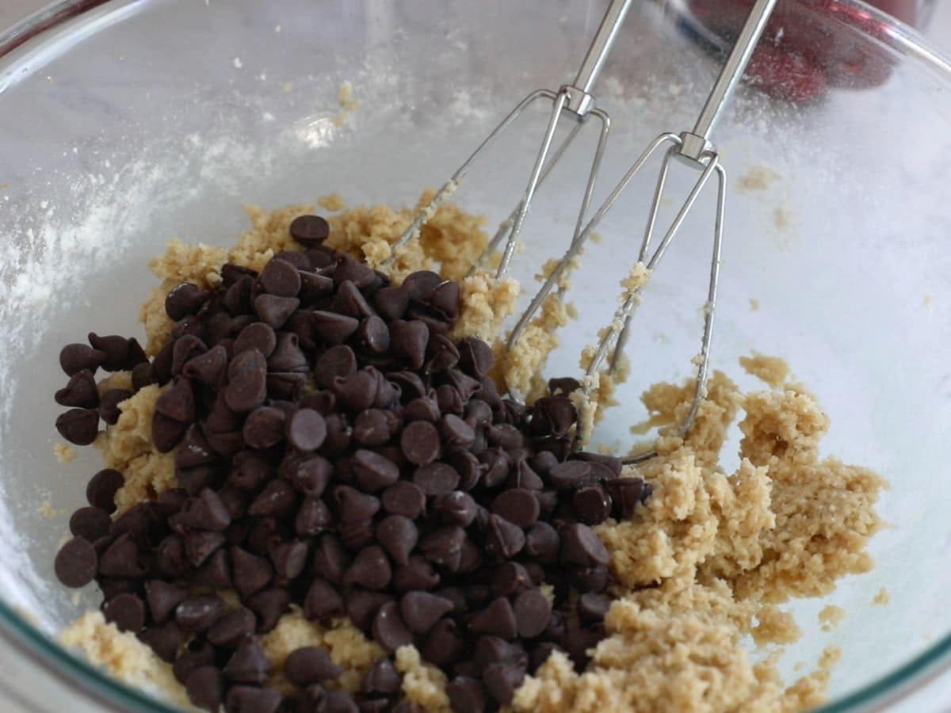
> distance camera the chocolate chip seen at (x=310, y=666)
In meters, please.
0.256 meters, roughly.
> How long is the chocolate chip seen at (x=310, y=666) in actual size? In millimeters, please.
Estimated 10 millimeters.
